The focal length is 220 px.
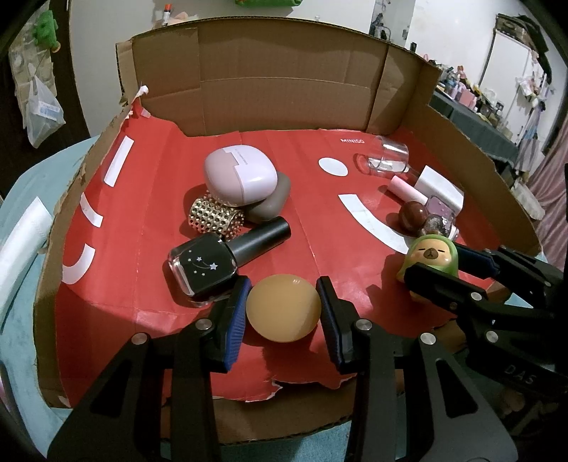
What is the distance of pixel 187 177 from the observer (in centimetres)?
18.1

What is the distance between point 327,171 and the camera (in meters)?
0.206

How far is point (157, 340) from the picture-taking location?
69mm

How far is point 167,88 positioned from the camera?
6.67 inches

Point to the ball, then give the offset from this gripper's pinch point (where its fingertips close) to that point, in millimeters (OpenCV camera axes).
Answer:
(284,307), offset (1, 4, -29)

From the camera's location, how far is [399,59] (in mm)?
185

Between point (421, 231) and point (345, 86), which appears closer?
point (421, 231)

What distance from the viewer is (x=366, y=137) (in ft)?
0.872

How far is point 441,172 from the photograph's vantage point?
216 millimetres

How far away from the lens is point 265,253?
14.2 centimetres

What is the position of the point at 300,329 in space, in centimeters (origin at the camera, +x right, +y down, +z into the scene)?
(0.9, 4.9, 9.6)

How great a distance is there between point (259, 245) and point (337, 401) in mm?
104

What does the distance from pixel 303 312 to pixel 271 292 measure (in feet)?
0.062

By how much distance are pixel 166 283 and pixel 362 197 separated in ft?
0.564

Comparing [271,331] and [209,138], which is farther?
[209,138]

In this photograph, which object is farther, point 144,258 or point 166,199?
point 166,199

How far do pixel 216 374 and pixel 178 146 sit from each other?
20.5cm

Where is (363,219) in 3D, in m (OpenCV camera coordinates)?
(0.066, -0.006, 0.171)
